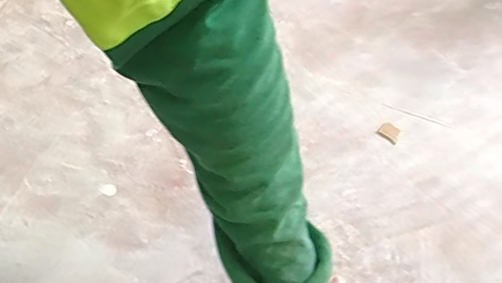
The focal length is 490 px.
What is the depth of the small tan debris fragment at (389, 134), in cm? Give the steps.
Edge pixels: (379, 127), (397, 140)
Actual size ≈ 2.9 cm
Size in pixels = √((397 - 379)² + (140 - 127)²) = 22 px
Distance from the camera = focal length · actual size / size in pixels = 490 · 2.9 / 22 = 64.6 cm
